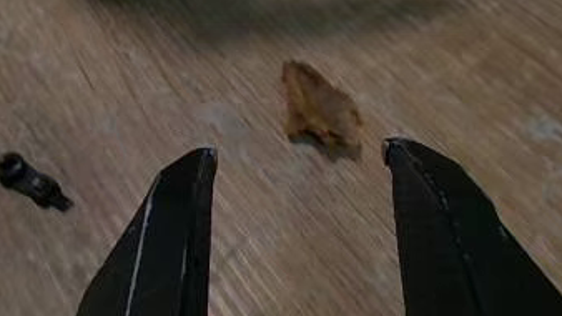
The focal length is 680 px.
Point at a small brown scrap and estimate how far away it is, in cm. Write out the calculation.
Position in the image: (320, 103)
Edge pixels: (286, 109), (358, 109)
Apparent size = 358 - 286 = 72 px
Actual size ~ 1.9 cm
Depth = focal length * actual size / apparent size = 680 * 1.9 / 72 = 17.9 cm
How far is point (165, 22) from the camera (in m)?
0.206
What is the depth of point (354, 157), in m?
0.168
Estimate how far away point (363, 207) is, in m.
0.158
